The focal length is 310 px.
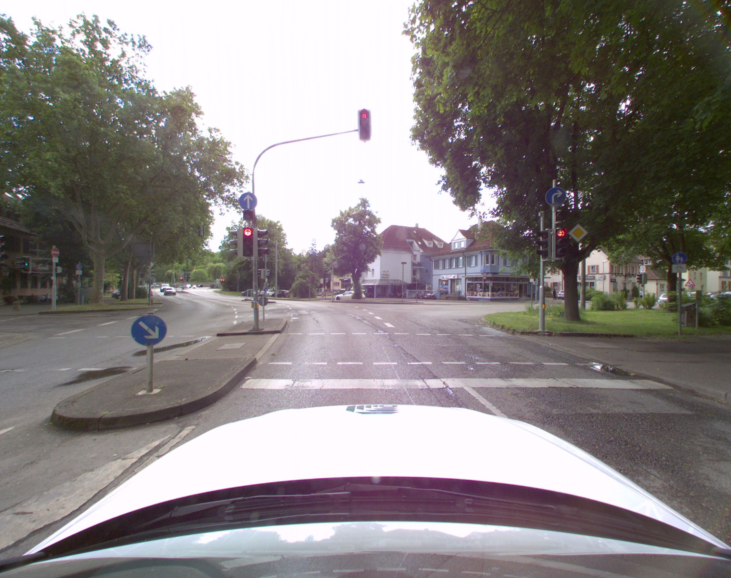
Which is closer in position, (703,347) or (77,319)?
(703,347)

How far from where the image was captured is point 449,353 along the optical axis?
726cm

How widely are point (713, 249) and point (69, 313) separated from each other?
158 feet

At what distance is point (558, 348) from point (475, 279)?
39.2 m

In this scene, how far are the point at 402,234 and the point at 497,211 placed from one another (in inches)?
1833

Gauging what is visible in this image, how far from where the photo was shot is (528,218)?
1419cm

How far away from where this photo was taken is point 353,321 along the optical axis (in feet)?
45.8

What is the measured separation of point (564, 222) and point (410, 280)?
45650mm

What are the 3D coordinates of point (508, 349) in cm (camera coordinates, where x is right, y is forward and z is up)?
(358, 786, -149)

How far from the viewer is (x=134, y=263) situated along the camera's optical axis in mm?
39956

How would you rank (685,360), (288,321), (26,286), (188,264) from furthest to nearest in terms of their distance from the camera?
(188,264)
(26,286)
(288,321)
(685,360)

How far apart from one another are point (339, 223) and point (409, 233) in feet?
97.2

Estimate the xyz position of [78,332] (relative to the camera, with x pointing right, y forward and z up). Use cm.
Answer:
(-1089, 1205, -160)

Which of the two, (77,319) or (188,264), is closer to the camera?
(77,319)

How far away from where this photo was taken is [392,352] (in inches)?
288

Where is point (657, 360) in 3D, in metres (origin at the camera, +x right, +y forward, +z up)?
(6.24, 6.69, -1.49)

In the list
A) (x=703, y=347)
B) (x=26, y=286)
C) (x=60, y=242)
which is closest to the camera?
(x=703, y=347)

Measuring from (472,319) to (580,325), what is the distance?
4820 mm

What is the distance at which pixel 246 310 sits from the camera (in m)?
21.3

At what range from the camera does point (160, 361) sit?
6340 millimetres

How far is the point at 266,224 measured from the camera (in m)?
71.4

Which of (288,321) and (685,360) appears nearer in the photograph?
(685,360)

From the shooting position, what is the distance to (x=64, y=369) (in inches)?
246
